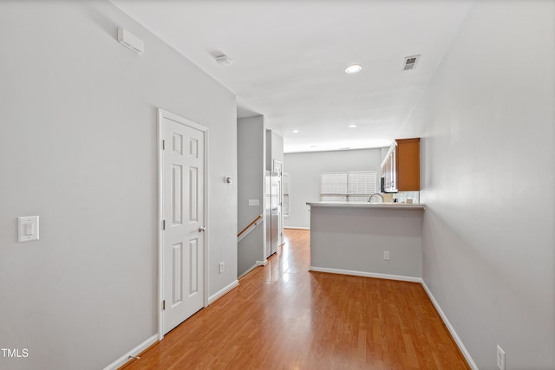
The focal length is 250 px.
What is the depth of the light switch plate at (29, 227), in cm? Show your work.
Edge pixels: (27, 216), (27, 241)
True size: about 14.6 cm
Size in the image = 241 - 216 = 25 px
Depth = focal length * true size / size in the image = 250 * 14.6 / 25 = 146.0 cm
